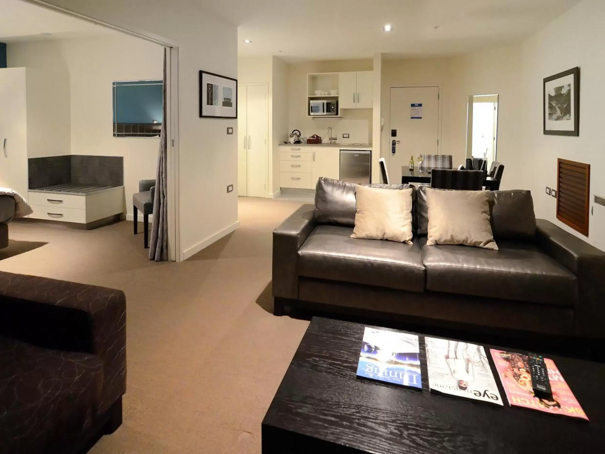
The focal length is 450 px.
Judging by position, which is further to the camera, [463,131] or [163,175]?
[463,131]

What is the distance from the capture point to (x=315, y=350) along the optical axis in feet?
5.72

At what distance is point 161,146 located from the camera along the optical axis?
4209 mm

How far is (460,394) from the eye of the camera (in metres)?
1.46

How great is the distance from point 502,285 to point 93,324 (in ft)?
6.79

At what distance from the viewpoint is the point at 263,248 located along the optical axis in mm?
4795

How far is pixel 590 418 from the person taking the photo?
4.43ft

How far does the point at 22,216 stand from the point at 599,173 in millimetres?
5680

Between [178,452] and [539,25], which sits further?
[539,25]

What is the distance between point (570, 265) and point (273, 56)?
6.22 metres

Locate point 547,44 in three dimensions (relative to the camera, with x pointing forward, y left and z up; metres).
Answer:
(5.13, -2.81, 2.09)

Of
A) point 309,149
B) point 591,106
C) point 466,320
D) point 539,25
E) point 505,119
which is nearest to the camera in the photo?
point 466,320

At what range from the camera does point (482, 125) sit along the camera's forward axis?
8.62 metres

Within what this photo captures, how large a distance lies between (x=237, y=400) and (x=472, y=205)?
1.97 meters

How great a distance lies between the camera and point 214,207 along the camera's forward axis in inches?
200

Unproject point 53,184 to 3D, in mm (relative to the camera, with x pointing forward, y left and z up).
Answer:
(6019, 3323, 562)

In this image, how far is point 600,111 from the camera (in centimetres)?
382

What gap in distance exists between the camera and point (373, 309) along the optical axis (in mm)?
2787

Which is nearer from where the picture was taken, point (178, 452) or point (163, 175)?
point (178, 452)

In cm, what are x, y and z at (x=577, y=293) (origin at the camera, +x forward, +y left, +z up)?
(241, -148, -36)

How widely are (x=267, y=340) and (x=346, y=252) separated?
2.37 ft

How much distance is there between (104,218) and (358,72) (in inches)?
189

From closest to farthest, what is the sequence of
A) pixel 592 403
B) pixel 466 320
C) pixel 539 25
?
pixel 592 403 → pixel 466 320 → pixel 539 25
